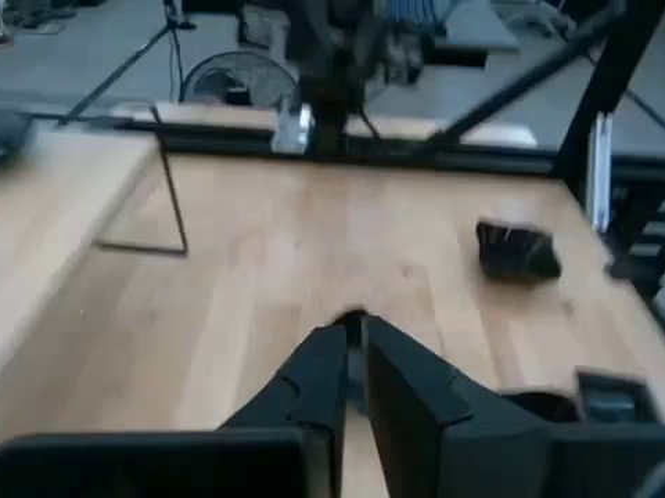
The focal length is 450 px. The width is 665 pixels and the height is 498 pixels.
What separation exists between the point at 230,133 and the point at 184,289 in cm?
32.4

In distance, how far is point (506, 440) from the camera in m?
0.044

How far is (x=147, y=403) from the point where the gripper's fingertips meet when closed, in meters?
0.321

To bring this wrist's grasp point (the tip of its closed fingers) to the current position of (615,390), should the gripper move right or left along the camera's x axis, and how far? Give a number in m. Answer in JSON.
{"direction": "right", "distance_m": 0.245}

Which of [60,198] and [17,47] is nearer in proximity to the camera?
[60,198]

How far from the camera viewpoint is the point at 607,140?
0.624 metres

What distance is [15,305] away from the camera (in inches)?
9.86

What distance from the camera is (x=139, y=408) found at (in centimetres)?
36.1

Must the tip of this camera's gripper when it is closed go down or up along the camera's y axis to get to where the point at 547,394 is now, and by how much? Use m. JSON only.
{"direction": "down", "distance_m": 0.098}

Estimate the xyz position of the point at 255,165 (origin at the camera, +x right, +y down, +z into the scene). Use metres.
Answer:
(-0.115, -0.124, 0.662)

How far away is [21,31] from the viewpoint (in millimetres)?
3309

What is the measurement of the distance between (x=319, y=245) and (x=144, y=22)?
391.8 centimetres

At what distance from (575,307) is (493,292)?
0.279 feet

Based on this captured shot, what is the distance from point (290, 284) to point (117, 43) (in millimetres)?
3511

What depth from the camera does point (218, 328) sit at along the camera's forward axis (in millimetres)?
432

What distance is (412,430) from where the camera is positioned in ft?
0.227

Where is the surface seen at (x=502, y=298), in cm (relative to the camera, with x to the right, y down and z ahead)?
(18.3, 5.3, 49.5)

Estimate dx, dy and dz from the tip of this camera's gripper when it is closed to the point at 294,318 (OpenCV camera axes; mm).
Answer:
(-42, 50, 339)

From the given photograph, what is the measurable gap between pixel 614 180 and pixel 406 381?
2.454ft

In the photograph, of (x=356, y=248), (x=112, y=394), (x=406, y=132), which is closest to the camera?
(x=112, y=394)

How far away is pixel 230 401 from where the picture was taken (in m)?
0.374

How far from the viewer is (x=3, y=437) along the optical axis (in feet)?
1.092

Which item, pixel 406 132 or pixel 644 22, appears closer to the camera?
pixel 644 22

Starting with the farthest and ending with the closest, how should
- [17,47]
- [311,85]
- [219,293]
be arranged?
1. [17,47]
2. [311,85]
3. [219,293]

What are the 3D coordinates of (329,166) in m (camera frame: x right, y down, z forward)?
(-0.006, -0.123, 0.673)

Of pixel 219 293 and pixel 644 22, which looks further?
pixel 644 22

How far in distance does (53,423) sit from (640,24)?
74.6 cm
